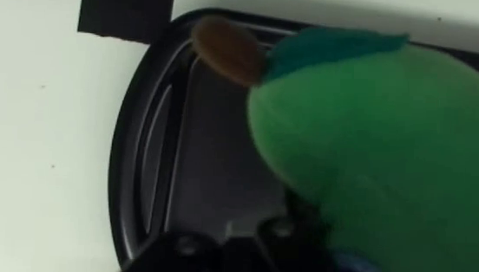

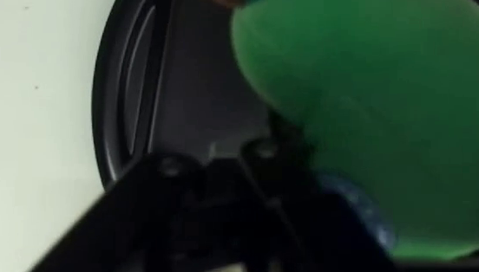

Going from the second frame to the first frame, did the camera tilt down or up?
Up
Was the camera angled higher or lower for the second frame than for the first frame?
Lower
